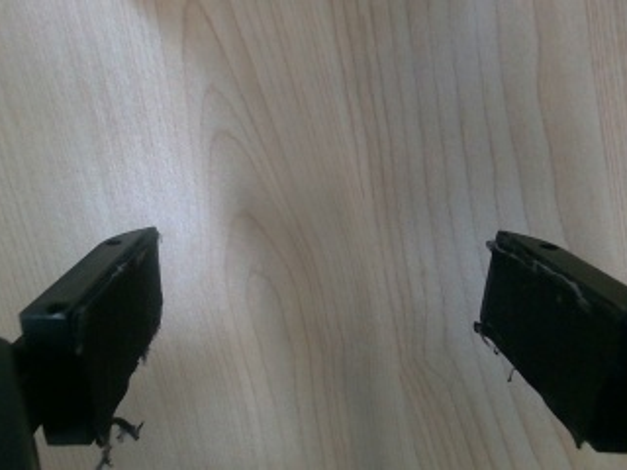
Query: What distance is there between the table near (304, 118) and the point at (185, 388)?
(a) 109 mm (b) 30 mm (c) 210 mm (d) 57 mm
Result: (a)
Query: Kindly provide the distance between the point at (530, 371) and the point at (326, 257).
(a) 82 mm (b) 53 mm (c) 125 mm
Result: (a)
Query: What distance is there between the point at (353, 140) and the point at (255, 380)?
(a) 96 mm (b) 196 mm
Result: (a)
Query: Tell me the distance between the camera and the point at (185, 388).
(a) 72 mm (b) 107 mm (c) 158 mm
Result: (c)
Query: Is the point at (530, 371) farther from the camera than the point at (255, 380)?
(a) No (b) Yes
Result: (a)
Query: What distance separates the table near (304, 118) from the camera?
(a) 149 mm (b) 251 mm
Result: (a)
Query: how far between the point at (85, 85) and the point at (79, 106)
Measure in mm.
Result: 8 mm
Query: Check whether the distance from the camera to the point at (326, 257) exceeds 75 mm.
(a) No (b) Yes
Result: (b)
